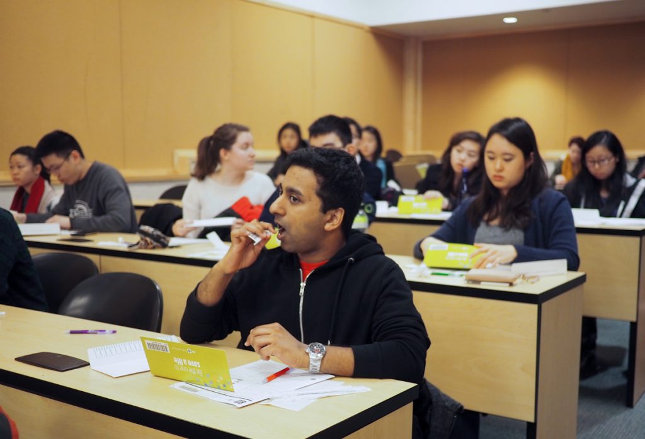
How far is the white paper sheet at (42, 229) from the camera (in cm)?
402.0
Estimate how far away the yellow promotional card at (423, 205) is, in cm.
471.5
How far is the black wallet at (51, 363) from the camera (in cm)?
171.2
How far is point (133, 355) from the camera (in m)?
1.741
